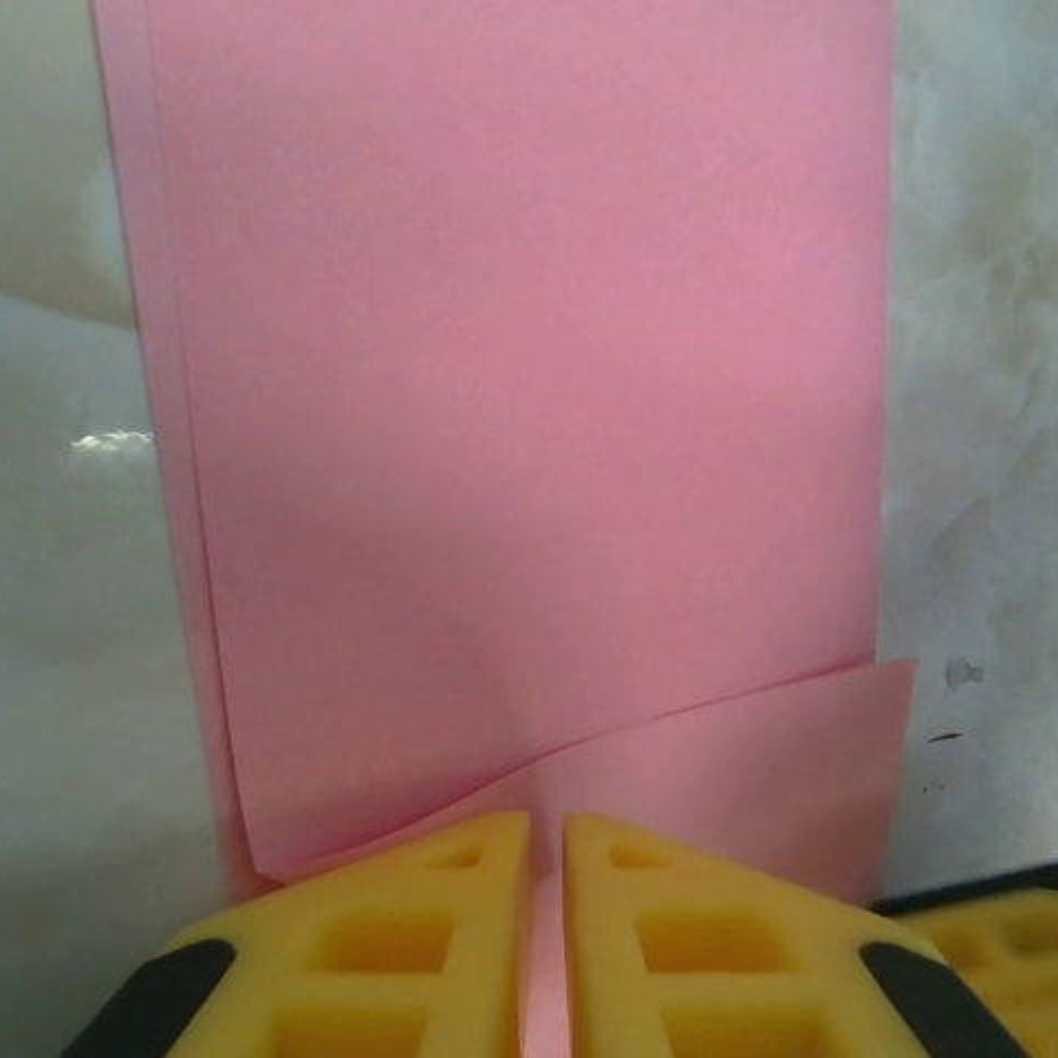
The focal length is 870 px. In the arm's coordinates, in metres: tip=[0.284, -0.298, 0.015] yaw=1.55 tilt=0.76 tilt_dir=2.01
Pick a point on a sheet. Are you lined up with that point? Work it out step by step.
Sheet: at (510, 397)
Where the gripper would land if lowered straight down: (528, 842)
Gap right in the picture ≈ -0.003 m
Gap up in the picture ≈ 0.048 m
Picture right, in the arm's axes = (cos(yaw), sin(yaw)) = (cos(1.55), sin(1.55)) = (0.021, 1.000)
Picture up, in the arm's axes = (-sin(yaw), cos(yaw)) = (-1.000, 0.021)
Move = gap right * picture right + gap up * picture up = -0.003 * (0.021, 1.000) + 0.048 * (-1.000, 0.021) = (-0.048, -0.002) m
Target = tip + move = (0.284, -0.298) + (-0.048, -0.002) = (0.236, -0.300) m
Length of the move = sqrt((-0.048)^2 + (-0.002)^2) = 0.048 m
Lined up (within 0.02 m)? 0.048 >= 0.02, so no
